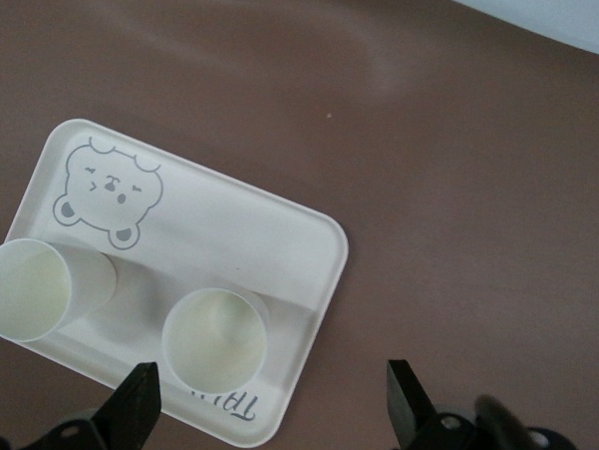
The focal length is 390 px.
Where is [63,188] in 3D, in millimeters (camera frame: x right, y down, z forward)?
(-233, -36, 377)

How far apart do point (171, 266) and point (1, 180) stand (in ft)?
0.658

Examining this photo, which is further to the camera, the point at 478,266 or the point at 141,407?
the point at 478,266

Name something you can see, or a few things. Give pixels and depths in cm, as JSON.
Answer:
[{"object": "tray", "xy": [236, 225], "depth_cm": 36.1}]

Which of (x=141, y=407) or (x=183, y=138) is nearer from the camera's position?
(x=141, y=407)

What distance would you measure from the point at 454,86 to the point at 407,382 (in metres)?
0.312

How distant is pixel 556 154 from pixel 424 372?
231mm

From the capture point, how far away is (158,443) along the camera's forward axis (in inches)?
14.06

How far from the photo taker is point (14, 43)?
393 mm

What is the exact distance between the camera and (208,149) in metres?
0.370

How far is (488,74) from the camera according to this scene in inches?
14.03

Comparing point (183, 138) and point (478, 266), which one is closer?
point (478, 266)

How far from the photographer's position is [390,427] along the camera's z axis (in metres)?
0.343

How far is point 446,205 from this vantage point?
351mm

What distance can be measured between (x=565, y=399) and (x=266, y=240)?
0.298 meters

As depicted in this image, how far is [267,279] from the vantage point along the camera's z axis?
0.356 meters

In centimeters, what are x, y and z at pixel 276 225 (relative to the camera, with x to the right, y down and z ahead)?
(-2.1, 0.1, 35.8)

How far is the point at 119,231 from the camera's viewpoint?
37.1 centimetres
